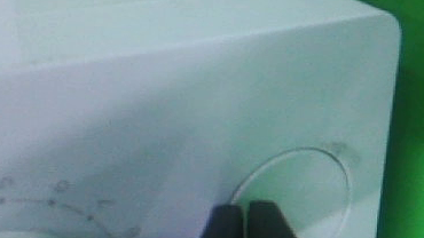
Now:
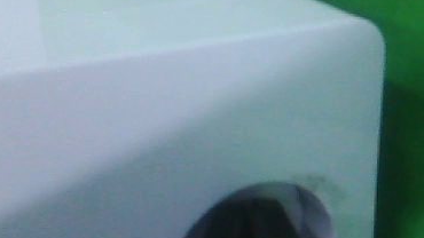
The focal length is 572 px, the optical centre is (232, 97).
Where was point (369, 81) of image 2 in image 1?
[387, 64]
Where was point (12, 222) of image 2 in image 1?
[102, 179]
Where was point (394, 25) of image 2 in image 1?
[402, 13]
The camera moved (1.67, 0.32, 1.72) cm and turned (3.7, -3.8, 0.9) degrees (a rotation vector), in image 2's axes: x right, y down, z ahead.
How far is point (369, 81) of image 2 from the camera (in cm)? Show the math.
Match in image 1: (387, 64)
Lens distortion: small
With the camera's turn undone = (387, 64) rotated by (-3.7, 3.8, -0.9) degrees = (428, 98)
Shift in x = 428 - 369 = 59 px
Pixels from centre = 428 - 232 = 196 px
Depth = (focal length · move right - pixels from centre · move ahead) / shift = (572 · 1.67 - 196 · 1.72) / 59 = (955.24 - 337.12) / 59 = 618.12 / 59 = 10.5 cm
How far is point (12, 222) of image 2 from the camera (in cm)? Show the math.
Match in image 1: (102, 179)
Lens distortion: small
With the camera's turn undone = (102, 179) rotated by (-3.7, 3.8, -0.9) degrees = (142, 218)
Shift in x = 142 - 12 = 130 px
Pixels from centre = 142 - 232 = -90 px
Depth = (focal length · move right - pixels from centre · move ahead) / shift = (572 · 1.67 - (-90) · 1.72) / 130 = (955.24 - (-154.8)) / 130 = 1110.04 / 130 = 8.5 cm
